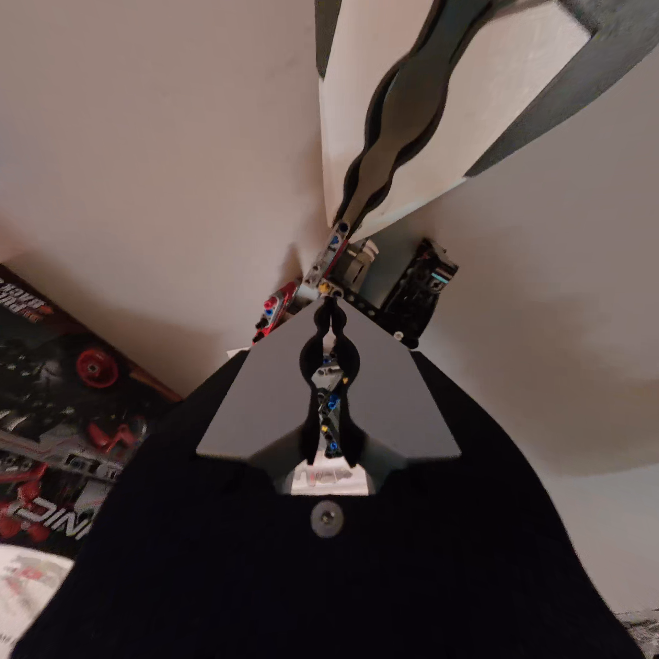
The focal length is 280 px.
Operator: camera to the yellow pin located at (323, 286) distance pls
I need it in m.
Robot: about 0.154 meters
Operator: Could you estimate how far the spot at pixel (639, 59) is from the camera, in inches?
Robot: about 2.7 inches
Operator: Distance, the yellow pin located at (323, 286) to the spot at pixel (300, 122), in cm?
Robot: about 9.7 centimeters
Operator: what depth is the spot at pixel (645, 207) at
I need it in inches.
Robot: about 6.8 inches
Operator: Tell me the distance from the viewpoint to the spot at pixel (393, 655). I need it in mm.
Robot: about 37 millimeters
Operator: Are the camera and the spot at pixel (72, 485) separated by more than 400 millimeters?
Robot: no
